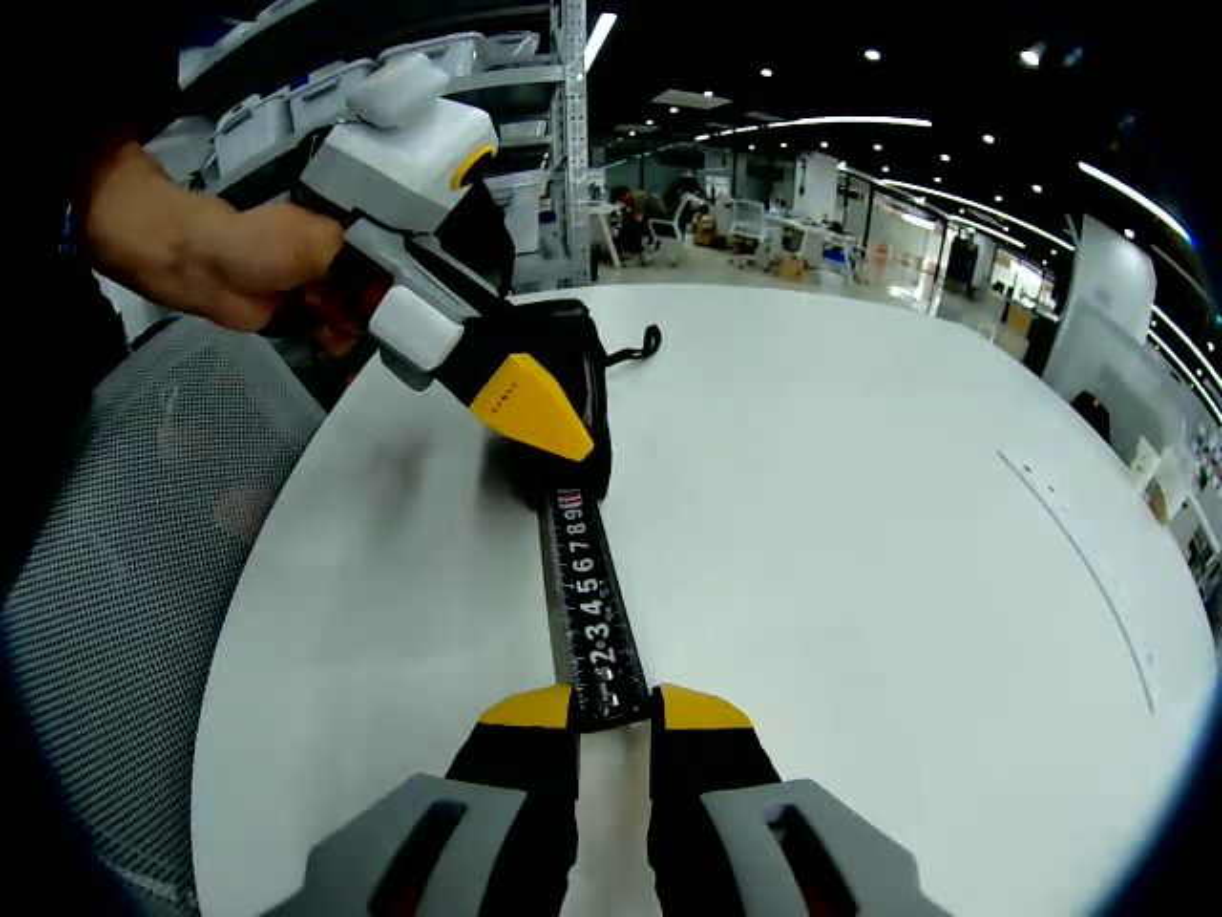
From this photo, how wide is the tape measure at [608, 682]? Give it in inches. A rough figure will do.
about 1 in
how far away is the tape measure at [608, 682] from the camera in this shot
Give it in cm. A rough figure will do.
about 11 cm
